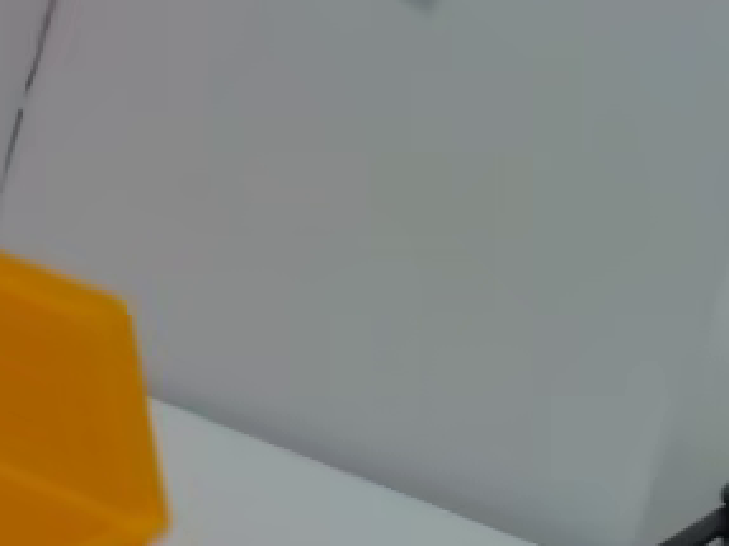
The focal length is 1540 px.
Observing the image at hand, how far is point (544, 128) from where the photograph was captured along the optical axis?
31.47 inches

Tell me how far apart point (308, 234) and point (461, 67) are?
4.73 inches

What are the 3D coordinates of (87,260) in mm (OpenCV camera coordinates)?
(-152, -7, 850)

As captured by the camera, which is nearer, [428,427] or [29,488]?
[29,488]

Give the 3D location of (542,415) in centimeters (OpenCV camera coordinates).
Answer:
(9.3, 7.5, 81.2)

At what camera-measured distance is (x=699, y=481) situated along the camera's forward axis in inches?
88.56

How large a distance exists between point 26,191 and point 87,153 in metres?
0.04

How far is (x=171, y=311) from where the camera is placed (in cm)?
84.4

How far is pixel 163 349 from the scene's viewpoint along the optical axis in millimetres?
846

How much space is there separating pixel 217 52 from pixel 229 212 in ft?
0.28

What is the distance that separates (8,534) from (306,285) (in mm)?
384

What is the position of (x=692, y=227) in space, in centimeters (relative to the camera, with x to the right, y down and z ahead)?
(16.7, -2.3, 79.1)

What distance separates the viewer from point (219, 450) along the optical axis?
0.78 metres

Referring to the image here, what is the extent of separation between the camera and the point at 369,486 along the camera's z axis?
0.80 m

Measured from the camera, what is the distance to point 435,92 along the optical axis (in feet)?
2.65

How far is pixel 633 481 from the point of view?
0.81m

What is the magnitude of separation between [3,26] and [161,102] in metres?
0.09

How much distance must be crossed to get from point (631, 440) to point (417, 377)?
11.6cm

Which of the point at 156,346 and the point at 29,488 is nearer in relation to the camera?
the point at 29,488

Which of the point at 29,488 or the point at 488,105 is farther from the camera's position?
the point at 488,105

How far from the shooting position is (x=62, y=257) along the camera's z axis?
0.85 meters
